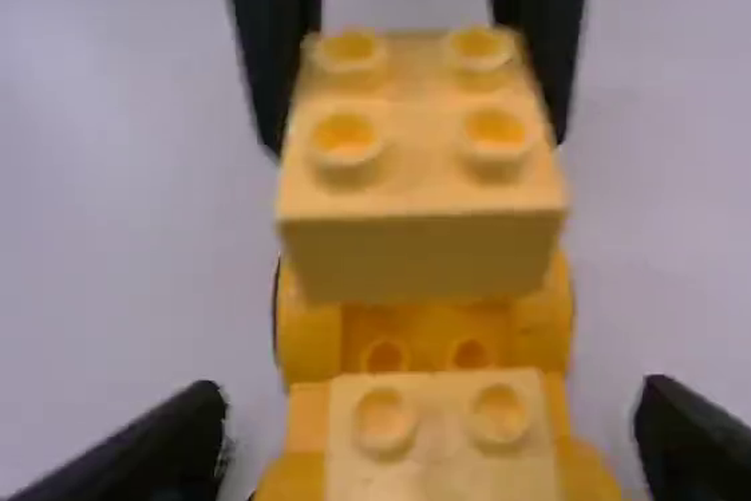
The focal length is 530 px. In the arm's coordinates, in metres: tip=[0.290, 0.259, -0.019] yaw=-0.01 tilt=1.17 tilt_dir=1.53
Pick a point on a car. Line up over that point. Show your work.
Car: pixel (309, 335)
Where the gripper would land: (433, 407)
Offset right in the image ≈ -0.021 m
Offset up in the image ≈ 0.006 m
Image right, in the arm's axes = (cos(yaw), sin(yaw)) = (cos(-0.01), sin(-0.01)) = (1.000, -0.010)
Image up, in the arm's axes = (-sin(yaw), cos(yaw)) = (0.010, 1.000)
Move = offset right × image right + offset up × image up = -0.021 × (1.000, -0.010) + 0.006 × (0.010, 1.000) = (-0.021, 0.006) m
Goal = tip + move = (0.290, 0.259) + (-0.021, 0.006) = (0.269, 0.265) m
Distance to move = √((-0.021)² + 0.006²) = 0.022 m
Lined up already (within 0.02 m)? 0.022 ≥ 0.02, so no
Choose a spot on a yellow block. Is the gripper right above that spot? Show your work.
Yellow block: pixel (422, 256)
Where the gripper would land: (433, 407)
Offset right in the image ≈ -0.004 m
Offset up in the image ≈ 0.001 m
Image right, in the arm's axes = (cos(yaw), sin(yaw)) = (cos(-0.01), sin(-0.01)) = (1.000, -0.010)
Image up, in the arm's axes = (-sin(yaw), cos(yaw)) = (0.010, 1.000)
Move = offset right × image right + offset up × image up = -0.004 × (1.000, -0.010) + 0.001 × (0.010, 1.000) = (-0.004, 0.001) m
Goal = tip + move = (0.290, 0.259) + (-0.004, 0.001) = (0.286, 0.260) m
Distance to move = √((-0.004)² + 0.001²) = 0.004 m
Lined up (within 0.02 m)? 0.004 < 0.02, so yes
